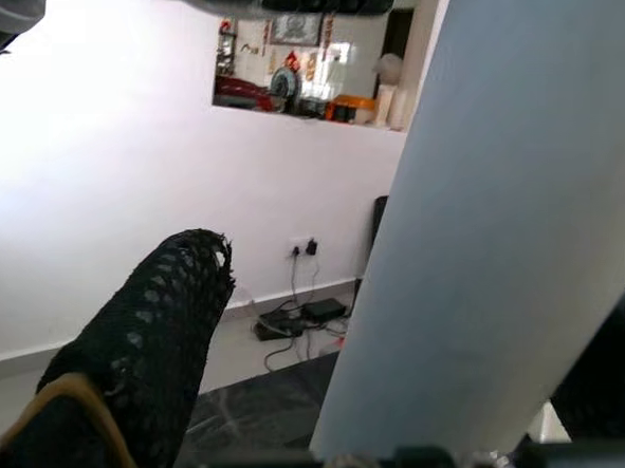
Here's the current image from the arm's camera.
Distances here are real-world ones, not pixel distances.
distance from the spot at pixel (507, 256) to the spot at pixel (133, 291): 5.4 cm.
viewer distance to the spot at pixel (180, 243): 8.6 cm.
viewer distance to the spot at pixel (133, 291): 6.8 cm.
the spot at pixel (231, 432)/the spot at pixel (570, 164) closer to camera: The spot at pixel (570, 164).
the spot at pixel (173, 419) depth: 6.2 cm.
